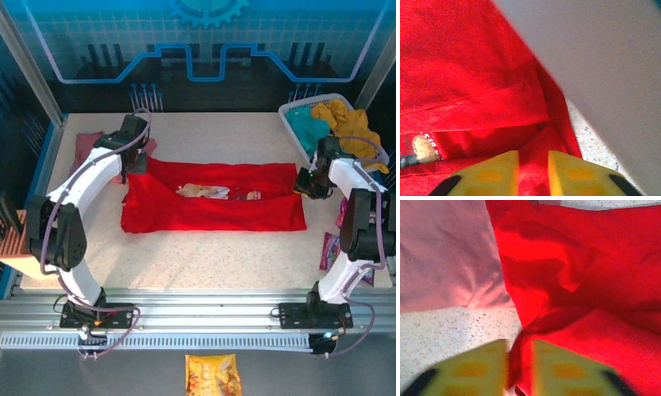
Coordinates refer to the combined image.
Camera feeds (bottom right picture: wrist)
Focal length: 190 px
### does the tool need to go right to center on the pink t-shirt @ (432, 235)
A: Yes
B: No
B

### camera to the pink t-shirt @ (432, 235) distance pls
A: 0.43 m
B: 0.24 m
C: 0.79 m
D: 0.13 m
B

### Up or down in the image to point at the pink t-shirt @ (432, 235)?
A: down
B: up
B

